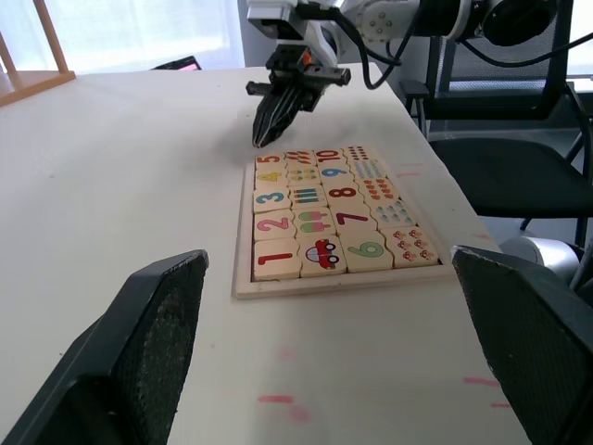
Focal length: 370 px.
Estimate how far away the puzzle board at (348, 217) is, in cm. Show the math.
Real size ~ 13.2 cm
Opposite edges: (239, 227), (420, 211)
Apparent size = sqrt((420 - 239)**2 + (227 - 211)**2) = 182 px
Depth = focal length * real size / apparent size = 370 * 13.2 / 182 = 26.8 cm
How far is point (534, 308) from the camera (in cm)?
6.8
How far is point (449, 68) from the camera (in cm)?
108.0
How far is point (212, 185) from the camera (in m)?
0.32
